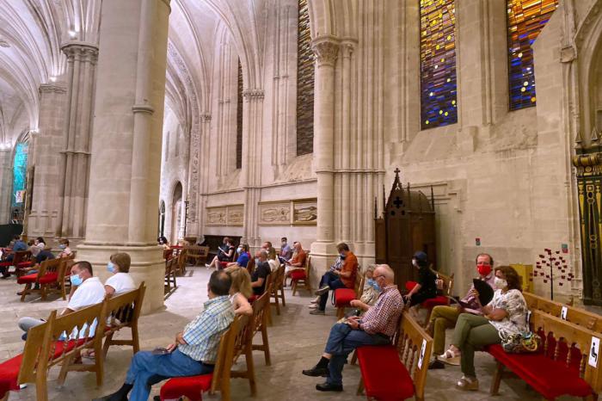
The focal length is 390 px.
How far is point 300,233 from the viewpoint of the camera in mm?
13859

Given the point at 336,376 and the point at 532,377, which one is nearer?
the point at 532,377

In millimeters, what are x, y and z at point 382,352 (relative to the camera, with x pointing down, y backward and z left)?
(1343, -3465, -719)

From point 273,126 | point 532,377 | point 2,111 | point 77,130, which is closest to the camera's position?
point 532,377

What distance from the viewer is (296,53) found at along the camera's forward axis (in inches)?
602

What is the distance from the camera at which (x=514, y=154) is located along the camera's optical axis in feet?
27.1

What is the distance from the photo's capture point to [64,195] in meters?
12.7

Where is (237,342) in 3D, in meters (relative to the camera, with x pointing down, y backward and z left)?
(1.22, -3.35, 0.54)

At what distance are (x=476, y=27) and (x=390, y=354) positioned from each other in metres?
8.68

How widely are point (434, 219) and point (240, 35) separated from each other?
11307mm

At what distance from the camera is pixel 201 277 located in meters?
12.5

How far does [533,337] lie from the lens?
11.6 feet

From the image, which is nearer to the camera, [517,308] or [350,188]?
[517,308]

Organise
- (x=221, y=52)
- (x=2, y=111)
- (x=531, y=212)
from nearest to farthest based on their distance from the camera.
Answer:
(x=531, y=212) < (x=221, y=52) < (x=2, y=111)

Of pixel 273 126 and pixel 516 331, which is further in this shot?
pixel 273 126

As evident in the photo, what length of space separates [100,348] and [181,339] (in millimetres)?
1332

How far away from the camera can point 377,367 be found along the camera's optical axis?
3078 millimetres

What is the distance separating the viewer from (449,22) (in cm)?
1034

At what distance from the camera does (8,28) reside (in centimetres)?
1986

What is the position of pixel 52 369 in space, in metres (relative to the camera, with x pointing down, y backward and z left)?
(1.75, -4.06, 2.58)

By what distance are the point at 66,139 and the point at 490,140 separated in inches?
498

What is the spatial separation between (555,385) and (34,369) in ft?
12.3

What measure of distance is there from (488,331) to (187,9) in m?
19.6
